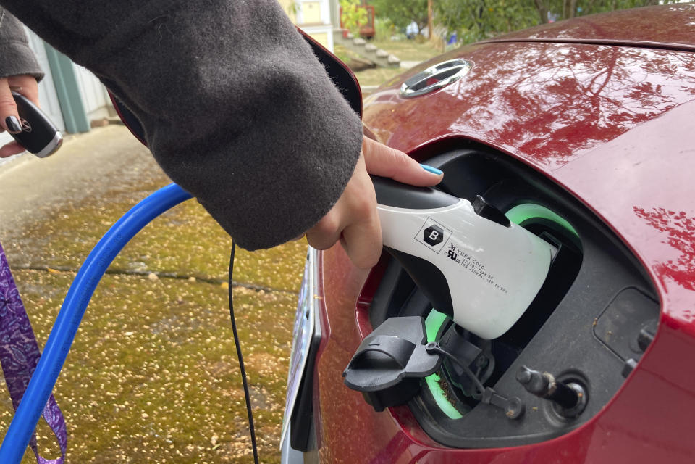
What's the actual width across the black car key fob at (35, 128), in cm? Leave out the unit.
3.1
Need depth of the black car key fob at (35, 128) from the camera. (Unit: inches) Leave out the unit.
27.6
